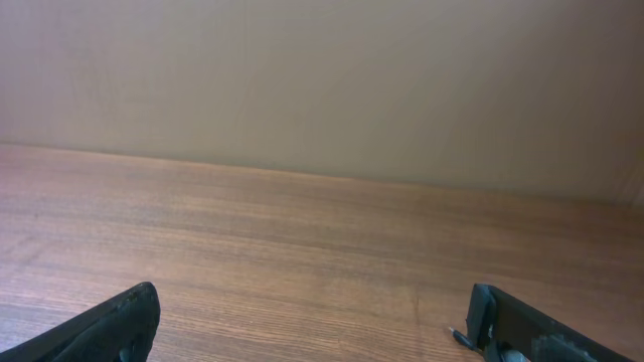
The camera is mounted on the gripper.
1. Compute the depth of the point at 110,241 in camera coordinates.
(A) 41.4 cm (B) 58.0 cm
(A)
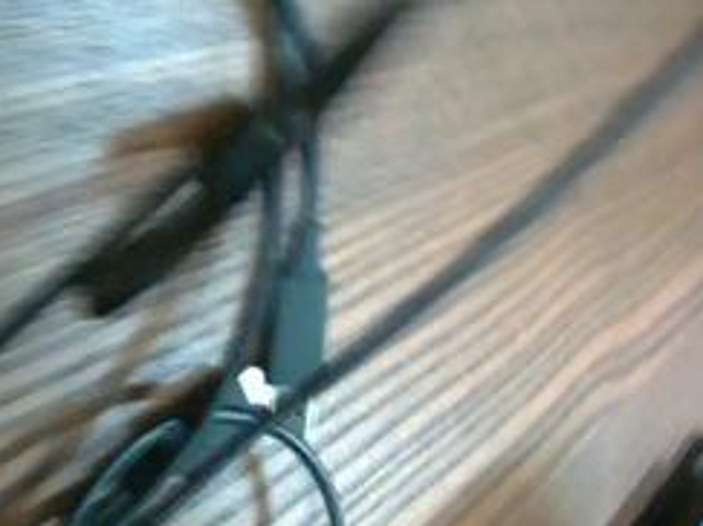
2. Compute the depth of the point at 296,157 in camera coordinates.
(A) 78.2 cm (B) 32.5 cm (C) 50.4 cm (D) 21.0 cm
(D)
